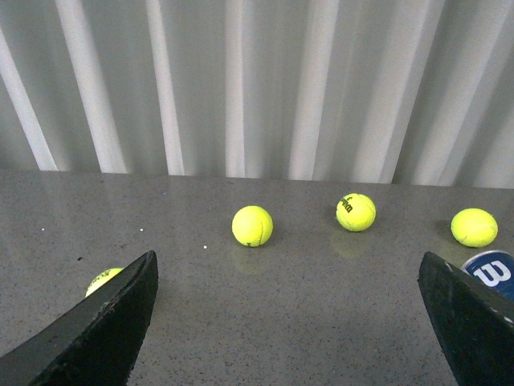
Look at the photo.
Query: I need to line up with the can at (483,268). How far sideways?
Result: 22 cm to the right or so.
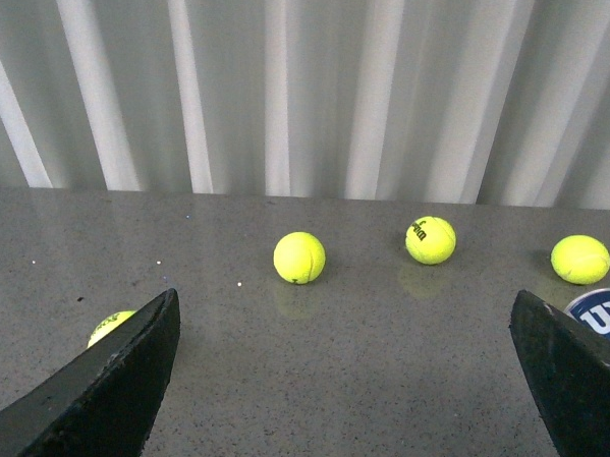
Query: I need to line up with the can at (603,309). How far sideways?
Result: 23 cm to the right or so.
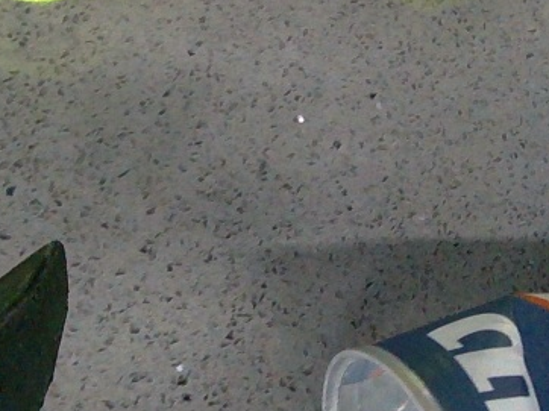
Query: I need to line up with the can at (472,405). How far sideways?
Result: 4 cm to the right or so.
